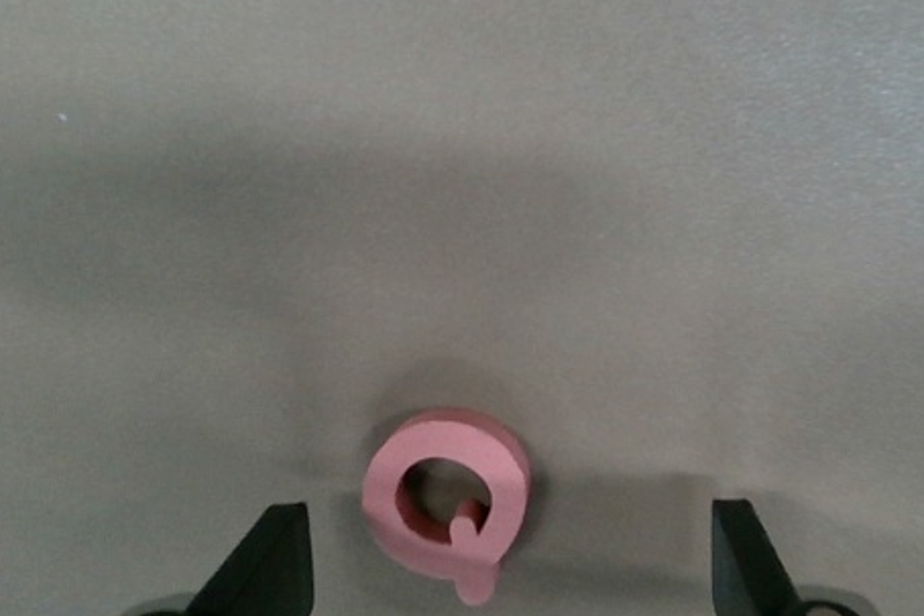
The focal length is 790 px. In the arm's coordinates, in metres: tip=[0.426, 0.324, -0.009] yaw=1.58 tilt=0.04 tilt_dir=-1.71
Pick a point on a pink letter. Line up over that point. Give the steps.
Pink letter: pixel (448, 501)
Where the gripper would land: (510, 527)
Gap right in the picture ≈ -0.013 m
Gap up in the picture ≈ 0.006 m
Picture right, in the arm's axes = (cos(yaw), sin(yaw)) = (cos(1.58), sin(1.58)) = (-0.009, 1.000)
Picture up, in the arm's axes = (-sin(yaw), cos(yaw)) = (-1.000, -0.009)
Move = gap right × picture right + gap up × picture up = -0.013 × (-0.009, 1.000) + 0.006 × (-1.000, -0.009) = (-0.006, -0.013) m
Target = tip + move = (0.426, 0.324) + (-0.006, -0.013) = (0.420, 0.311) m
Length of the move = √((-0.006)² + (-0.013)²) = 0.014 m
Lined up before moving (within 0.02 m)? 0.014 < 0.02, so yes
